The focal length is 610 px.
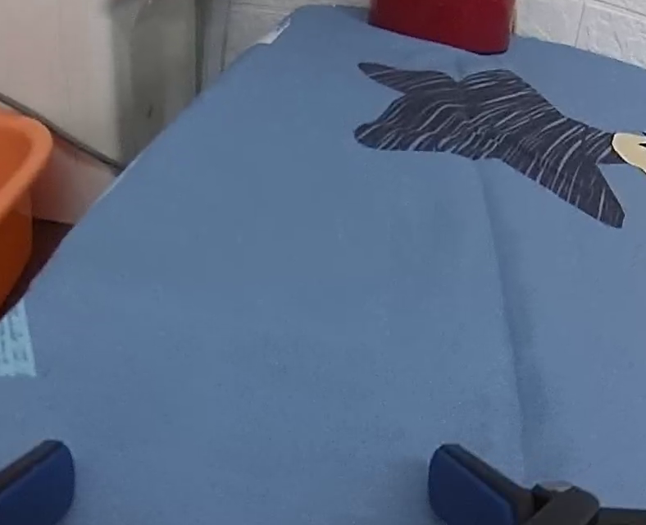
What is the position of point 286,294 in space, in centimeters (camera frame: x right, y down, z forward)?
(-1.3, 1.1, 21.6)

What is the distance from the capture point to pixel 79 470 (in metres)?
0.148

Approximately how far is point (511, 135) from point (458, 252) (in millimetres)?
145

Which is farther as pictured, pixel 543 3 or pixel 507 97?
pixel 543 3

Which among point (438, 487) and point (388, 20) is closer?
point (438, 487)

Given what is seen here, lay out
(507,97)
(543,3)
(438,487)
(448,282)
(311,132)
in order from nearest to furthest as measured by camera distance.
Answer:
(438,487) < (448,282) < (311,132) < (507,97) < (543,3)

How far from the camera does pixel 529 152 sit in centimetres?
34.0

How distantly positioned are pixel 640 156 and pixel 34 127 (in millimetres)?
464

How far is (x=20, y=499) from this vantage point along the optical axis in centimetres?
10.4

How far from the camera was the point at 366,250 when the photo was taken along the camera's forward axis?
0.800 feet

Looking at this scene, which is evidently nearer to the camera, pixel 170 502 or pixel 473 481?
pixel 473 481

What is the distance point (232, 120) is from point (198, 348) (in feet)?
0.585

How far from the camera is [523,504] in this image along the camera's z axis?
10.1 cm

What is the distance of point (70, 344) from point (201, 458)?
63 mm

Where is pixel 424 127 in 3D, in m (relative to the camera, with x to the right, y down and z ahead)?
(0.060, -0.079, 0.351)

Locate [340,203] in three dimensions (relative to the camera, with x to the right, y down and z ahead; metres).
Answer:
(0.008, -0.026, 0.271)

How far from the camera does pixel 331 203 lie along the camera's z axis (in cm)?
27.0

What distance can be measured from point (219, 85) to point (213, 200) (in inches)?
5.82

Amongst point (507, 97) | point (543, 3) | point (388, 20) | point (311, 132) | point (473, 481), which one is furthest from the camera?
point (543, 3)

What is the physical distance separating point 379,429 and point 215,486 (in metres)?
0.050

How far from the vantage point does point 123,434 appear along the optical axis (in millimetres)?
160

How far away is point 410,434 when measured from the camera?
0.561 ft

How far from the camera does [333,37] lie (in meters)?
0.497
